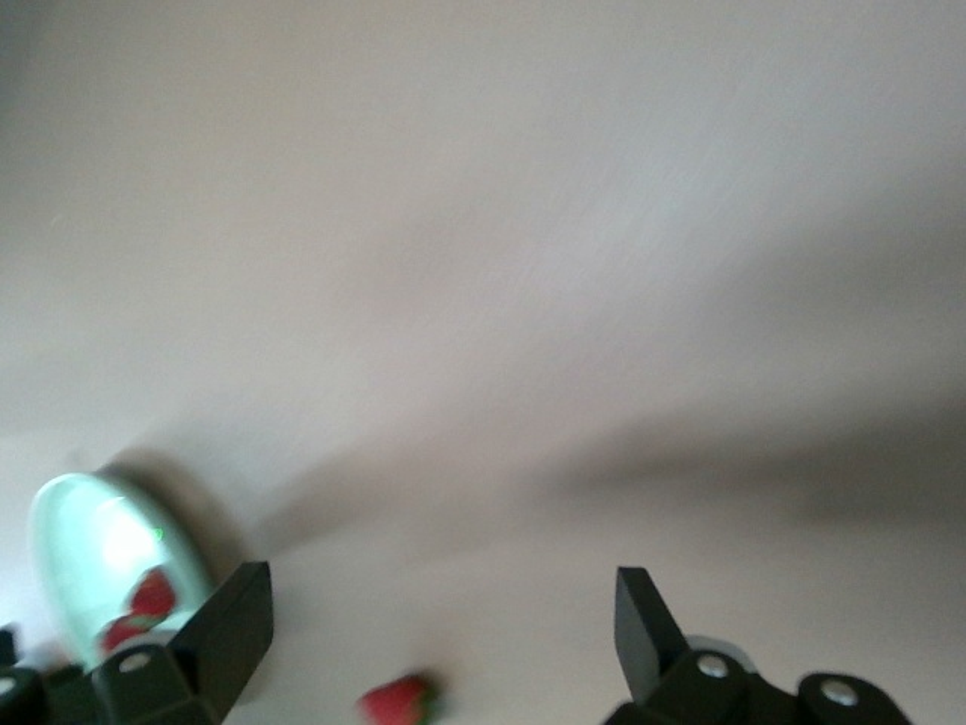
**Question:** Quick one: is the plate seen at [91, 552] leftward of the tool tip? Reply YES or NO.
**Answer:** YES

**Question:** What advance is still needed to bring the fingertips level with the plate seen at [91, 552]? Reply in plain English.
**Answer:** Estimated 27.6cm.

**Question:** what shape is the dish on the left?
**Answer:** it looks like a rounded oval from this angle.

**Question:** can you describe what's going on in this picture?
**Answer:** two black gripper fingers reach in from the bottom of the view over a plain, pale surface. a light green dish on the left holds some red strawberries, and another strawberry sits outside it near the bottom edge. the picture is a bit blurry, with soft shadows across the surface.

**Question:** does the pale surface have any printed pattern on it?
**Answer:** no, it's plain with soft shadows

